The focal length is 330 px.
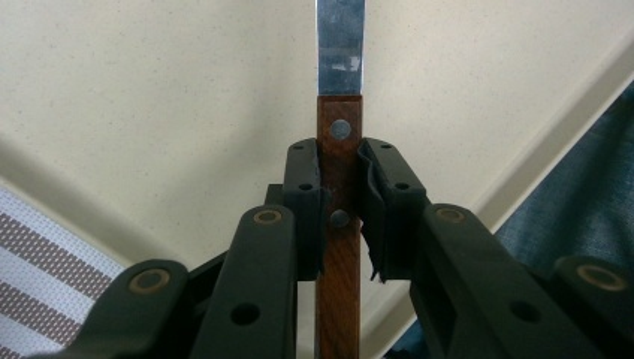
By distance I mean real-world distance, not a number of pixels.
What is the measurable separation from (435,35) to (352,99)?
7.7 cm

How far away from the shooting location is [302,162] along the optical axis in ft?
0.293

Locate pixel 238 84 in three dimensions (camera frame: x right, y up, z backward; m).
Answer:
(-0.031, 0.037, -0.127)

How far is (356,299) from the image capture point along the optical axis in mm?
104

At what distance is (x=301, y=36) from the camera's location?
0.129m

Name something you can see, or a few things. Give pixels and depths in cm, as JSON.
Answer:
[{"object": "tray", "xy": [172, 97], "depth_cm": 12.2}, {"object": "knife", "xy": [340, 202], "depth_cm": 9.8}]

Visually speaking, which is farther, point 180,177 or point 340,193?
point 180,177

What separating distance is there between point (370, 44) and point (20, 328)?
7.17 inches

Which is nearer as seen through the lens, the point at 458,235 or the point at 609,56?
the point at 458,235

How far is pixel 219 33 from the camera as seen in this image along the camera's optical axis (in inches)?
4.81

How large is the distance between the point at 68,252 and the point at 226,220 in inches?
2.46

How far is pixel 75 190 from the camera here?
11.9 cm

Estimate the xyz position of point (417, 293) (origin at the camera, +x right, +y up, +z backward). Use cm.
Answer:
(2.4, -2.7, -7.8)

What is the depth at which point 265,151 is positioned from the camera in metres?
0.133

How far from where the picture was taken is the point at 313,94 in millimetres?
134

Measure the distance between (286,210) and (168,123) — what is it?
2.95 inches

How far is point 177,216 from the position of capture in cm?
13.0

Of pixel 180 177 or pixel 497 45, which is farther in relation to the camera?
pixel 497 45
